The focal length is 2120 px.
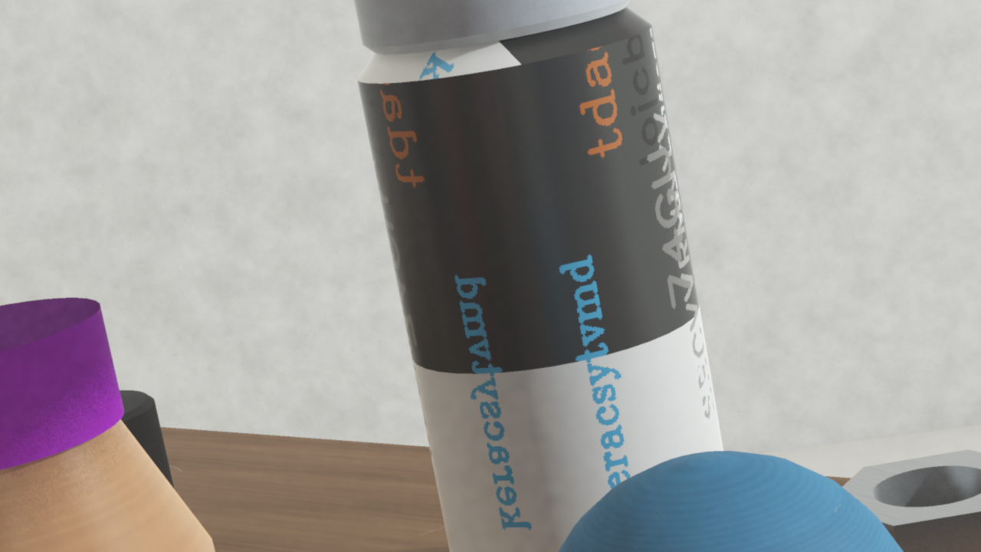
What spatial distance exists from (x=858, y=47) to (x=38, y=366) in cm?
316.9

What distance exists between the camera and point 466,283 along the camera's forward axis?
1.398 ft

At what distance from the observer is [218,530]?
1.829ft

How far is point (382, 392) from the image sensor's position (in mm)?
3563

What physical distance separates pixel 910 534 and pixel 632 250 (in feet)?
0.256

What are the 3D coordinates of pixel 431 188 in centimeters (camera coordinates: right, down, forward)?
(-1.2, -1.7, 42.5)

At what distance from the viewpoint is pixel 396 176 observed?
16.99 inches

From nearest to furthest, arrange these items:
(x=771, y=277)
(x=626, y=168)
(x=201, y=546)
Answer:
1. (x=201, y=546)
2. (x=626, y=168)
3. (x=771, y=277)

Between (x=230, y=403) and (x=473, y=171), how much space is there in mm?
3226

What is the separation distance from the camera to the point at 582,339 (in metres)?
0.425

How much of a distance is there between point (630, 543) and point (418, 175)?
15.2 centimetres

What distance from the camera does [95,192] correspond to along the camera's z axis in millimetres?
3555

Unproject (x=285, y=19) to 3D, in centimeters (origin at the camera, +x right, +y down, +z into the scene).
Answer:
(-33.3, -41.6, 344.1)

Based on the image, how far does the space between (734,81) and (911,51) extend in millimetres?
278

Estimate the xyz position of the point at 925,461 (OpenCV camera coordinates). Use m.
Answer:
(0.091, 0.039, 0.444)

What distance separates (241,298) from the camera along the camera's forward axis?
3560 millimetres

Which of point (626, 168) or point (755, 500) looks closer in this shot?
point (755, 500)

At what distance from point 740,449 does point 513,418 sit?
10.185 feet

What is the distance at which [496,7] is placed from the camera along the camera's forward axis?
0.413m

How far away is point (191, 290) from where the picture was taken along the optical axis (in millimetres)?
3570

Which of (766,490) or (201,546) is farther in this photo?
(766,490)

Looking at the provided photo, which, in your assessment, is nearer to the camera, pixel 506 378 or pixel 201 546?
pixel 201 546

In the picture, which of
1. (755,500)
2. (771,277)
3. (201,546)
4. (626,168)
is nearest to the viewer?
(201,546)
